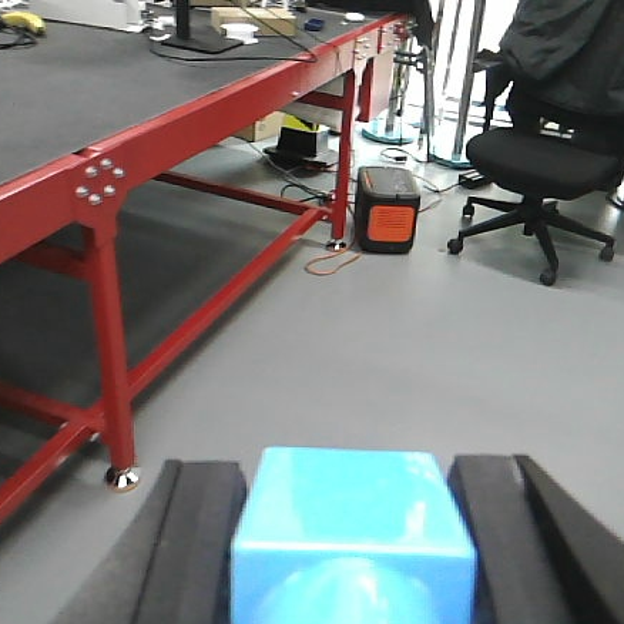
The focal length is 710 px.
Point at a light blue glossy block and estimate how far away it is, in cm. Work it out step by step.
Location: (354, 556)
Opposite edges: (231, 565), (475, 565)
Apparent span = 475 − 231 = 244 px
Actual span ≈ 2.9 cm
Distance from the camera = focal length × actual span / apparent span = 710 × 2.9 / 244 = 8.4 cm
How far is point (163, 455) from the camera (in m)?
1.661
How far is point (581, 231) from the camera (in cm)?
267.5
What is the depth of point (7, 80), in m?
1.516
